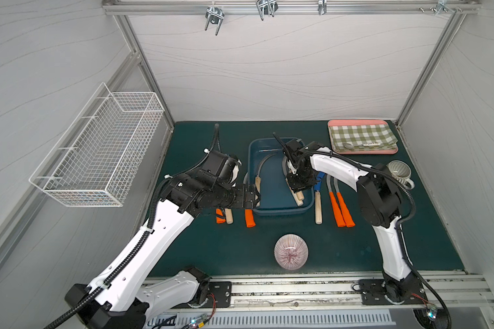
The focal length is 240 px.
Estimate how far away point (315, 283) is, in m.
0.78
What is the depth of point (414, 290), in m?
0.76
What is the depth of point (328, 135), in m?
1.19
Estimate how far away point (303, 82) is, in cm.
109.1
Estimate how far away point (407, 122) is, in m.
1.22
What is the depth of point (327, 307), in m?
0.73
